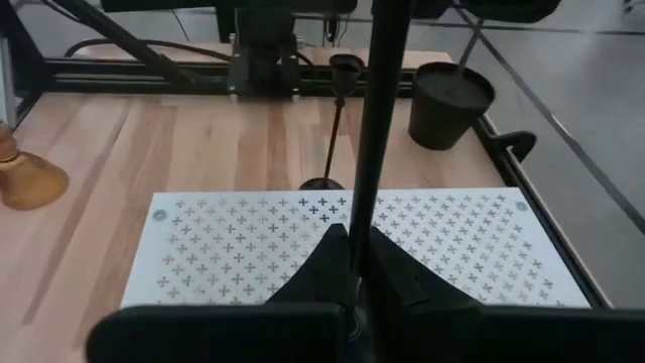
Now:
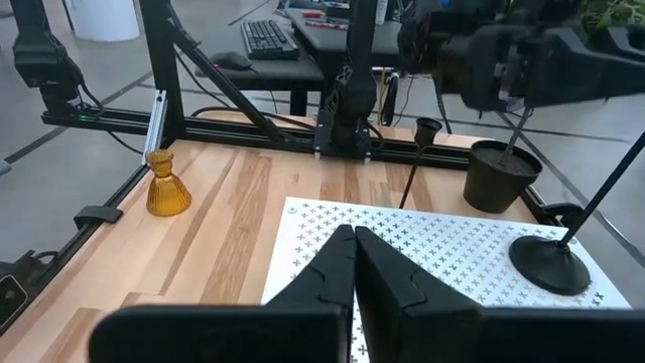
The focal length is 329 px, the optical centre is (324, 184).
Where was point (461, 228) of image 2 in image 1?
[389, 209]
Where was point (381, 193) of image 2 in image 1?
[312, 138]
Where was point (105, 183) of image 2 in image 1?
out of view
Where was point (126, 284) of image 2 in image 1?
out of view
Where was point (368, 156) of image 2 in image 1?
[296, 93]
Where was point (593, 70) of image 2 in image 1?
moved
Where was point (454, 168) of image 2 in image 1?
[399, 97]
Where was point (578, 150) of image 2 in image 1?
[535, 47]
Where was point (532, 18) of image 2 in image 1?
moved
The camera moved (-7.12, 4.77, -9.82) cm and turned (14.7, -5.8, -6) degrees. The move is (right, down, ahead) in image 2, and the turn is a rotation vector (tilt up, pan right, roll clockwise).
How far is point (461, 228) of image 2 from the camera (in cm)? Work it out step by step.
Match in image 1: (389, 209)
Lens distortion: small
Corrected for the turn = (389, 209) rotated by (-14.7, 5.8, 6) degrees = (422, 309)
Shift in y = 309 - 228 = 81 px
Pixels from centre = 309 - 184 = 125 px
Depth = (focal length × move down - pixels from centre × move ahead) / shift = (329 × 4.77 - 125 × (-9.82)) / 81 = (1569.33 - (-1227.5)) / 81 = 2796.83 / 81 = 34.5 cm
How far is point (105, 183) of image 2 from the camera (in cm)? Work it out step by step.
Match in image 1: out of view, so can't triangulate
Depth ≈ 59.0 cm
